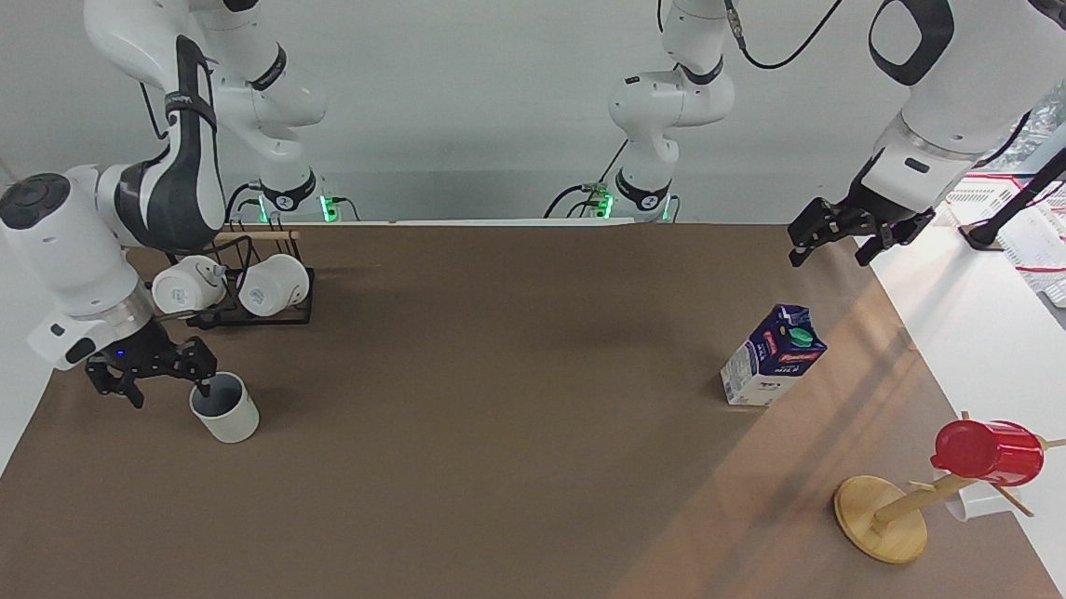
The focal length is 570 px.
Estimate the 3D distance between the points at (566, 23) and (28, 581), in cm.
162.6
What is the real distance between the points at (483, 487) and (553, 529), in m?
0.123
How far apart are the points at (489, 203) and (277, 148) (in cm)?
96.3
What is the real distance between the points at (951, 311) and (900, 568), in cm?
59.2
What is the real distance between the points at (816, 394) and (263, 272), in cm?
98.3
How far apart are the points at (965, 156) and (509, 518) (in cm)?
69.5
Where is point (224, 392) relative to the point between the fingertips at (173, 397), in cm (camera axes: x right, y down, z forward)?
1.9, 0.6, 12.4
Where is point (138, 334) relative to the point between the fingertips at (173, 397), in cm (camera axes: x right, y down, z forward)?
2.5, -9.0, -12.9
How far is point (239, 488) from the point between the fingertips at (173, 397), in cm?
18.5
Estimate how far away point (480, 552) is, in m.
0.845
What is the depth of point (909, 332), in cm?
110.2
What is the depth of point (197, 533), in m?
0.854
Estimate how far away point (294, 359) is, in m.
1.040
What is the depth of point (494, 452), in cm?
94.0
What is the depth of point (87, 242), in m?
0.576
